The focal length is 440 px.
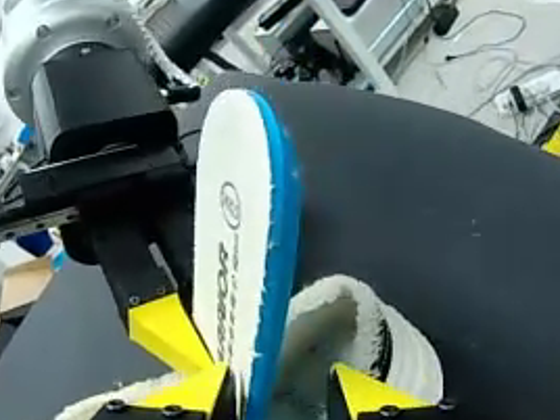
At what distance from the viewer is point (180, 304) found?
0.160m

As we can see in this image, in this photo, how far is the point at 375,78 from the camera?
5.102 feet

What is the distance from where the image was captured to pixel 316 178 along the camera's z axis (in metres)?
0.301

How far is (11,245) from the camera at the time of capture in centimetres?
324.6

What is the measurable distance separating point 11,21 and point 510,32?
5.372ft

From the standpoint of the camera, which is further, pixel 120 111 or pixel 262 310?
pixel 120 111

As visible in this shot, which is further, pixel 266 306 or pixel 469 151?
pixel 469 151

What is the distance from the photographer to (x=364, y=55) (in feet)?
4.943

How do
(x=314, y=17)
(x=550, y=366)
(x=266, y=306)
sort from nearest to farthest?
(x=266, y=306), (x=550, y=366), (x=314, y=17)

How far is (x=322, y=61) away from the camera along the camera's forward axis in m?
1.835

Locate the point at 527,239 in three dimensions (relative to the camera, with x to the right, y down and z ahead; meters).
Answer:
(0.109, 0.013, 0.173)

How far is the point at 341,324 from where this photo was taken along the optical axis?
0.551 feet

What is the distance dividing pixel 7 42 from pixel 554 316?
1.049ft

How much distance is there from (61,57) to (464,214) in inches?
8.82

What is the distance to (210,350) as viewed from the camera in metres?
0.147

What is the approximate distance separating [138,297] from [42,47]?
0.157m

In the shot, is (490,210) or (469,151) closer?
(490,210)

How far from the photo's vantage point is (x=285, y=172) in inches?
3.62

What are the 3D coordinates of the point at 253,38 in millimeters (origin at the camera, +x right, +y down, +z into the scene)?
(-136, -888, 2168)

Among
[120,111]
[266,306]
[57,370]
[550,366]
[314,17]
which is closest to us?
[266,306]

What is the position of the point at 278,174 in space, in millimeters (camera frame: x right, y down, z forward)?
(0, -7, 92)

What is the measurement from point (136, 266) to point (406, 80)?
166.7 cm

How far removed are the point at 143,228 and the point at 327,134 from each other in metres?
0.180
